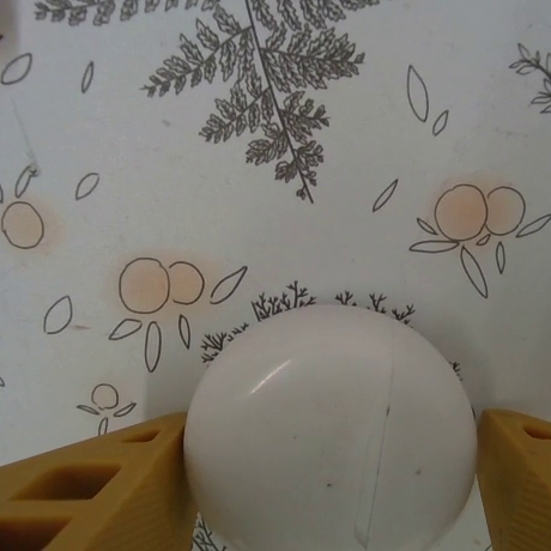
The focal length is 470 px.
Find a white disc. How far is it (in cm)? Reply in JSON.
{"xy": [330, 419], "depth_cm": 7.2}
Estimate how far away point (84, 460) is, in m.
0.072
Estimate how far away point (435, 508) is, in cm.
7.4
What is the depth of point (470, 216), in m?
0.085
